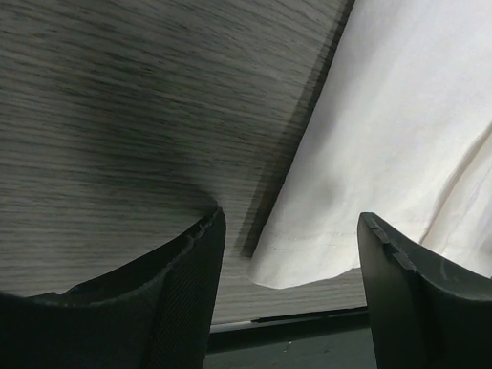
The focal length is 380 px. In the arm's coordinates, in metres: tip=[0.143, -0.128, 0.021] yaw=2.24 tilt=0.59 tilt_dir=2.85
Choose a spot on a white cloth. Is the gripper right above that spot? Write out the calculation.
White cloth: pixel (465, 84)
Spot straight below the gripper: (282, 205)
Offset right in the picture ≈ 0.100 m
Offset up in the picture ≈ 0.036 m
Picture right, in the arm's axes = (cos(yaw), sin(yaw)) = (cos(2.24), sin(2.24)) = (-0.620, 0.784)
Picture up, in the arm's axes = (-sin(yaw), cos(yaw)) = (-0.784, -0.620)
Move = offset right × picture right + offset up × picture up = 0.100 × (-0.620, 0.784) + 0.036 × (-0.784, -0.620) = (-0.090, 0.056) m
New position = tip + move = (0.143, -0.128) + (-0.090, 0.056) = (0.053, -0.072) m
Length of the move = √((-0.090)² + 0.056²) = 0.106 m
Lined up (within 0.02 m)? 0.106 ≥ 0.02, so no
